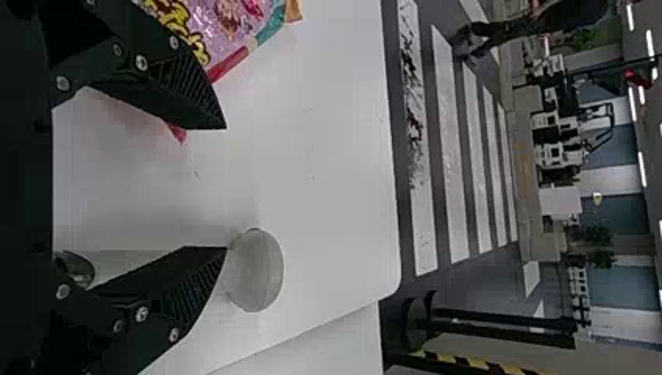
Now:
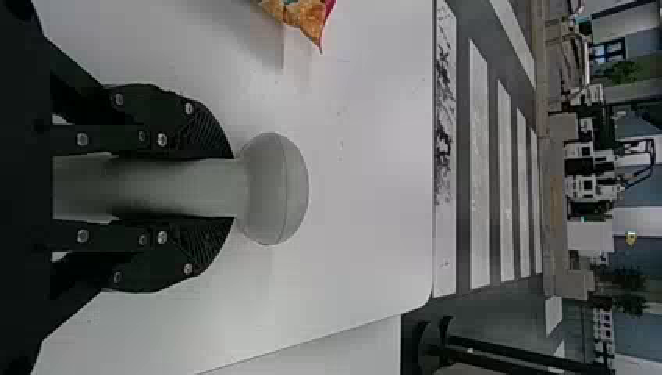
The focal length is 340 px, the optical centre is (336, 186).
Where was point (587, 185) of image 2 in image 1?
[555, 152]
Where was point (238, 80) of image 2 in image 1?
[233, 150]
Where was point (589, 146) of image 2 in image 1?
[554, 114]
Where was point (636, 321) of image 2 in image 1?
[607, 274]
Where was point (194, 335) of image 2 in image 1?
[224, 339]
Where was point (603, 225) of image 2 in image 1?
[571, 189]
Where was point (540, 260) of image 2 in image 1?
[516, 228]
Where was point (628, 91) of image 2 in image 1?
[587, 58]
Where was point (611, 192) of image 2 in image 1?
[577, 157]
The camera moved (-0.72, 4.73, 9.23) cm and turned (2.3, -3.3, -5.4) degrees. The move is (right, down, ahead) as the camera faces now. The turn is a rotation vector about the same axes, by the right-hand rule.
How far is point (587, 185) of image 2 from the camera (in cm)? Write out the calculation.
In image 1: (555, 152)
Lens distortion: small
Without the rotation = (555, 152) rotated by (-2.3, 3.3, 5.4) degrees = (585, 187)
Disparity in x = 585 - 587 = -2 px, too small to triangulate
Estimated depth ≈ 745.1 cm
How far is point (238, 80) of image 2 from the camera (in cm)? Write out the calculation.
In image 1: (233, 150)
Lens distortion: small
Without the rotation = (233, 150) rotated by (-2.3, 3.3, 5.4) degrees = (257, 156)
Disparity in y = 156 - 80 = 76 px
Pixels from centre = 156 - 186 = -30 px
Depth = (focal length * move down - pixels from centre * move ahead) / disparity = (340 * 4.73 - (-30) * 9.23) / 76 = (1608.2 - (-276.9)) / 76 = 1885.1 / 76 = 24.8 cm
